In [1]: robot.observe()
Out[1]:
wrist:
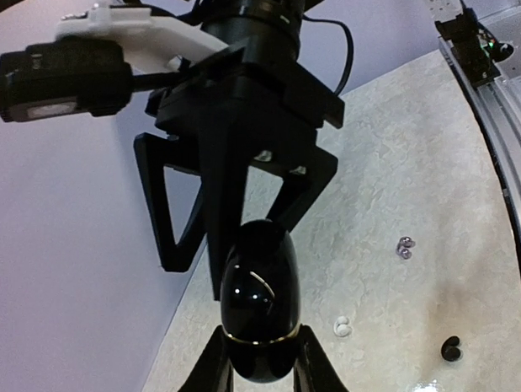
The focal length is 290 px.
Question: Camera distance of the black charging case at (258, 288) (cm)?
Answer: Roughly 7.1 cm.

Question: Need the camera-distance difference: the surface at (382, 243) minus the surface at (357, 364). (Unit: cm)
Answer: Roughly 9.6 cm.

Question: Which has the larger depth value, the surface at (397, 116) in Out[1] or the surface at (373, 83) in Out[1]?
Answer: The surface at (373, 83) in Out[1].

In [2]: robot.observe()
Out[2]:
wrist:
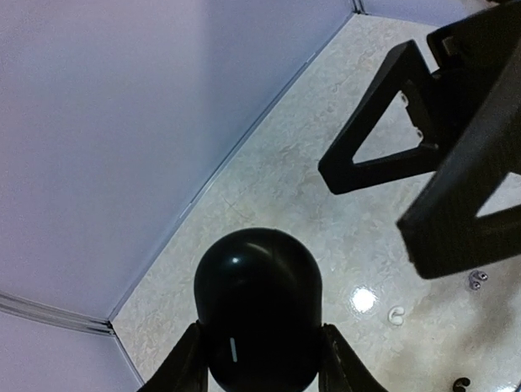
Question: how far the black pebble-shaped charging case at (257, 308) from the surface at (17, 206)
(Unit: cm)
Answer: Roughly 53.5 cm.

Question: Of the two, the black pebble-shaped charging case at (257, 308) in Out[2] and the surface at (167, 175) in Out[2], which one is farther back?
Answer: The surface at (167, 175) in Out[2].

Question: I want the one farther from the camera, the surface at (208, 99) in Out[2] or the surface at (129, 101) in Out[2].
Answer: The surface at (208, 99) in Out[2].

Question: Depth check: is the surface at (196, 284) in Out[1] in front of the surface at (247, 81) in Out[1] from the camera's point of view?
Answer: No.

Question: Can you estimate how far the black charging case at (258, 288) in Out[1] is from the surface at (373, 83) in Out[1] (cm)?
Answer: Roughly 79.4 cm.

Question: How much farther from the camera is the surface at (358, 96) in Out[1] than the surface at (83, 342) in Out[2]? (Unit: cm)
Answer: 19.6 cm.

